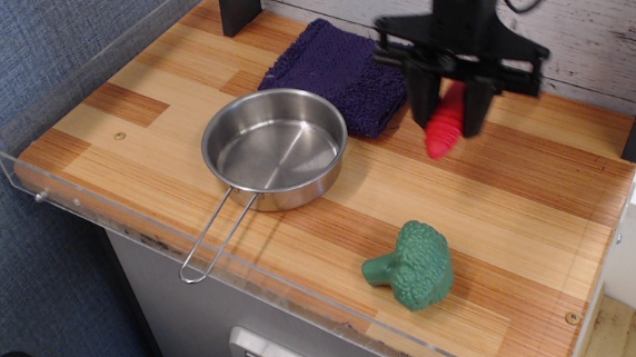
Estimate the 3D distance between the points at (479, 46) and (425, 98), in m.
0.049
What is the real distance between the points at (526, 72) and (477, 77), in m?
0.029
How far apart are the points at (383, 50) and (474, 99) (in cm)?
6.3
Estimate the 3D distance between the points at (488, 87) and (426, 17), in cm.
5.7
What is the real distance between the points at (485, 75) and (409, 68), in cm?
4.4
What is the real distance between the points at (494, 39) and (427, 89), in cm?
5.0
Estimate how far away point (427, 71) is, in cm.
39.7
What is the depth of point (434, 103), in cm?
43.7
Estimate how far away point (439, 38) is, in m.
0.380
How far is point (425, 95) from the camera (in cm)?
40.8
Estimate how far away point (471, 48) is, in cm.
37.6
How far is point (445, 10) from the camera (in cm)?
36.6
